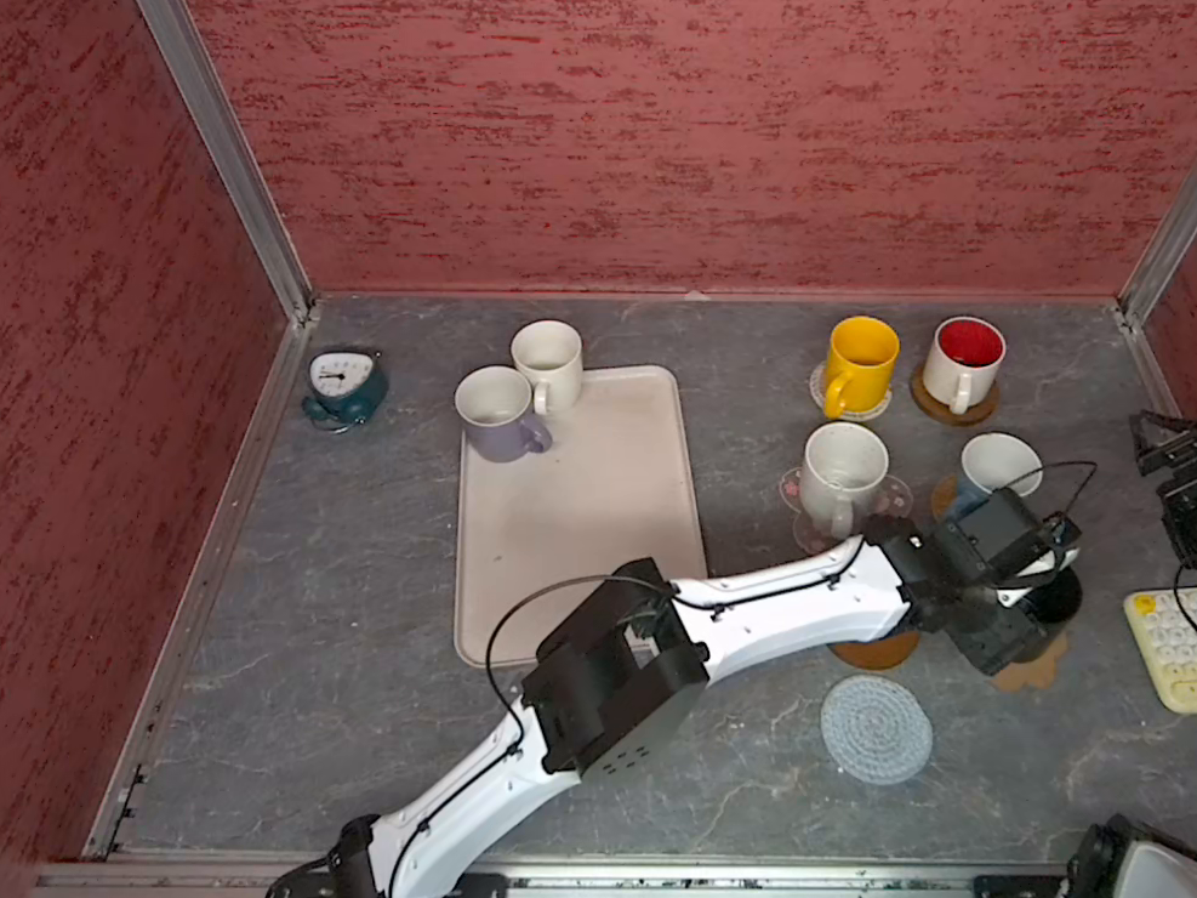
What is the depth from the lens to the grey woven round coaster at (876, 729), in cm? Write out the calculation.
True size ≈ 10.9 cm
Opposite edges: (821, 729), (932, 729)
Apparent size = 932 − 821 = 111 px
Focal length ≈ 880 px
Depth = focal length × true size ÷ apparent size = 880 × 10.9 ÷ 111 = 86.4 cm
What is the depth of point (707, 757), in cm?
84.9
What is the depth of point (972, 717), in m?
0.88
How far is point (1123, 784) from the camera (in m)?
0.84
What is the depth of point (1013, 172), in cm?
110.2
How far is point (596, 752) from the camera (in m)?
0.55
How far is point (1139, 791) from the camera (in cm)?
83.0
